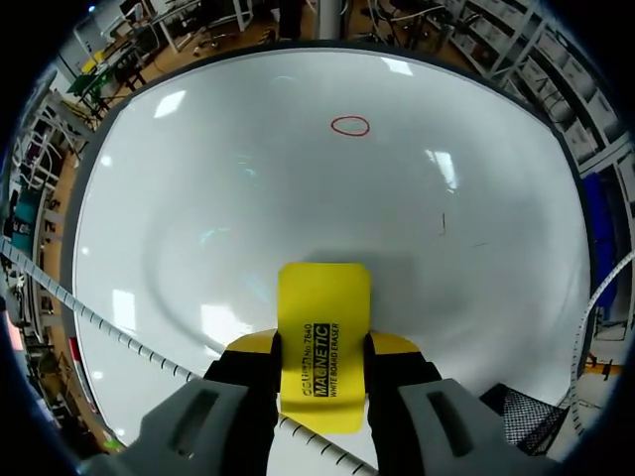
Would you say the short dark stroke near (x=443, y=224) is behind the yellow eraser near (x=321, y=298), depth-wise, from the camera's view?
yes

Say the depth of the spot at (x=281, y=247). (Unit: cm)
13.7 cm

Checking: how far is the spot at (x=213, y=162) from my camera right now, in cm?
14.9 cm

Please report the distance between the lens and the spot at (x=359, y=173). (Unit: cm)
14.7 cm

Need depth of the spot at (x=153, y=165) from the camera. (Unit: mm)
151 mm

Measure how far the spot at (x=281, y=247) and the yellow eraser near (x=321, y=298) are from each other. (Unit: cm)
5.2 cm

